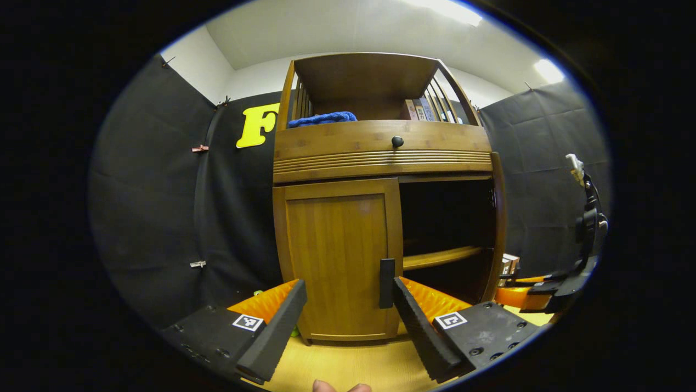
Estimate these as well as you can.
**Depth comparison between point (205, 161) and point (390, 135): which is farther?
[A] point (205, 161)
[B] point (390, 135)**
[A]

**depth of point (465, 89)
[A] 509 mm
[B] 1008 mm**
[B]

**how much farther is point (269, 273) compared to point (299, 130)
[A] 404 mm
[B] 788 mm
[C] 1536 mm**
[A]

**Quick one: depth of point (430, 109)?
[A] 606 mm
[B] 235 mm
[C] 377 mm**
[A]

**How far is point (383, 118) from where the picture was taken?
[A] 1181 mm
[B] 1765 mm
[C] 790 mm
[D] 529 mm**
[C]

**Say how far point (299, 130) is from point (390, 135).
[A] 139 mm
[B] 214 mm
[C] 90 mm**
[B]

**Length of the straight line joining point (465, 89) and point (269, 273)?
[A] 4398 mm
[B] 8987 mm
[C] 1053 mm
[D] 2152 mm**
[D]

